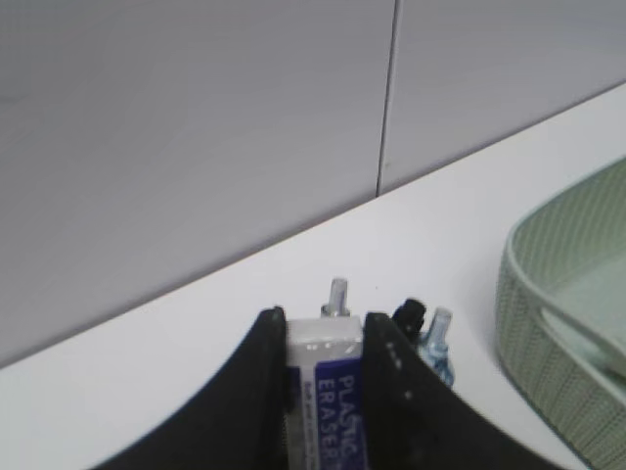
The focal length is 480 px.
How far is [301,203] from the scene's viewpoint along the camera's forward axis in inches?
13.76

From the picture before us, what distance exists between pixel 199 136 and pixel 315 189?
108 millimetres

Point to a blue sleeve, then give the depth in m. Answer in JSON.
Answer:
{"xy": [330, 387], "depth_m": 0.107}

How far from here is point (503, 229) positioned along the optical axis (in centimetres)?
36.5

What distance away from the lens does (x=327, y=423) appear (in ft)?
0.353

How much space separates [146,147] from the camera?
0.253 metres

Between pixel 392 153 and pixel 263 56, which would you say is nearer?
pixel 263 56

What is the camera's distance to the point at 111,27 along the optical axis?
8.09 inches

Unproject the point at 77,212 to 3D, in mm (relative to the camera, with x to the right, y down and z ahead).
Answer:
(-123, -1, 253)

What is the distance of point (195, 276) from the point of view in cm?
33.3

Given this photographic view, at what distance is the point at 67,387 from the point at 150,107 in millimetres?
168

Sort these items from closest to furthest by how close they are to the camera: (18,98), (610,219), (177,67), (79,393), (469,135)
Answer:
(18,98) < (177,67) < (79,393) < (610,219) < (469,135)

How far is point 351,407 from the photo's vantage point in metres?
0.108

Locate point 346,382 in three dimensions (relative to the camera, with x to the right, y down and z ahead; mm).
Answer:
(7, 37, 108)

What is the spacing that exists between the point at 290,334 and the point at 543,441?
0.687 feet

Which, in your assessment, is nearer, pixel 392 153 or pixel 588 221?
pixel 588 221

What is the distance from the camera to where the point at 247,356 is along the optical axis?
0.093 metres

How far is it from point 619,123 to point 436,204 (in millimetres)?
223
